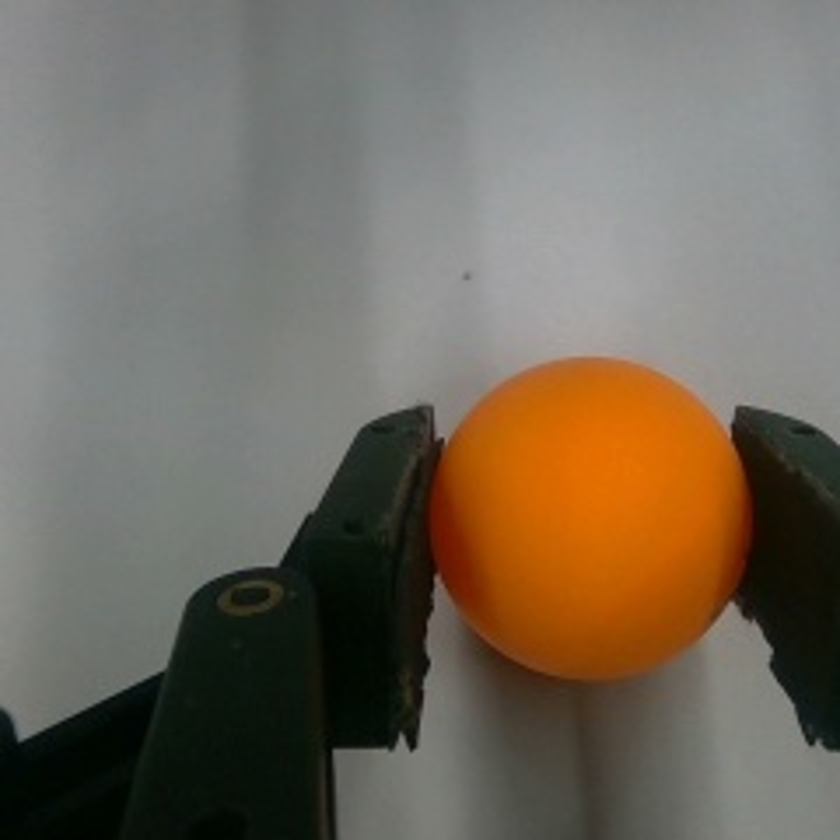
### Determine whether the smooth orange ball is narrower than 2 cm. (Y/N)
N.

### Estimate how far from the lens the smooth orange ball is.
I'd estimate 7.6 cm.

